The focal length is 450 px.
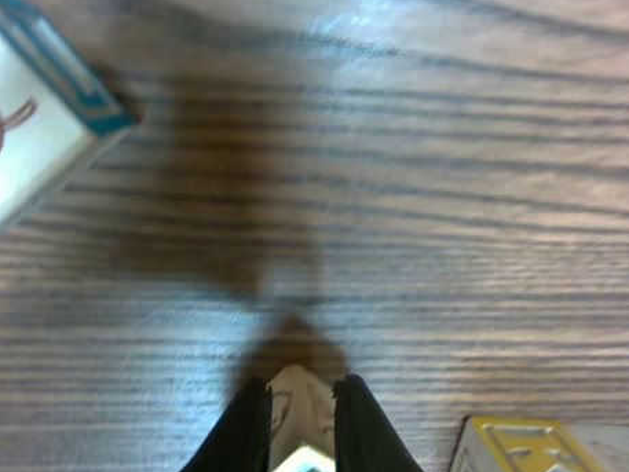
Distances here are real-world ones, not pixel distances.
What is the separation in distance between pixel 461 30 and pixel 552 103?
2.9cm

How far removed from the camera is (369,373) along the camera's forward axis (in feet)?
0.405

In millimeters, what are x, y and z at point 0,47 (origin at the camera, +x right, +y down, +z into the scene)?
(-45, -27, 62)

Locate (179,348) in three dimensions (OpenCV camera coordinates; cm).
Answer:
(-3.5, 2.9, 11.4)

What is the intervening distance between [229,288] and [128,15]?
6.4 cm

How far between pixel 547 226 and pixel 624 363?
5.5 centimetres

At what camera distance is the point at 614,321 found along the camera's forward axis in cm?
12.9

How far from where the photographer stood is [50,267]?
4.05 inches

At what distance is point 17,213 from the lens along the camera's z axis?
0.074 m

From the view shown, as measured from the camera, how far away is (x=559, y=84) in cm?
10.6

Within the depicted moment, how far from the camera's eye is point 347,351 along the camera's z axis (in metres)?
0.120

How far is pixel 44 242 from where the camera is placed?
0.101 meters

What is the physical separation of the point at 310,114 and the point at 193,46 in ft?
0.094

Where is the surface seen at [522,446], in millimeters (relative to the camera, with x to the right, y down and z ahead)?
(57, 58, 123)

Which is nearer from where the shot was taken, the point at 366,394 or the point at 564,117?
the point at 366,394

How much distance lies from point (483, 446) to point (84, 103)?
0.126m

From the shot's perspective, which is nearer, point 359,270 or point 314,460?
point 314,460

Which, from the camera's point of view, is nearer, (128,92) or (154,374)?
(128,92)

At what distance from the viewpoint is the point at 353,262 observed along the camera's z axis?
0.369ft

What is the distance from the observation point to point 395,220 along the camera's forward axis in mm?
111
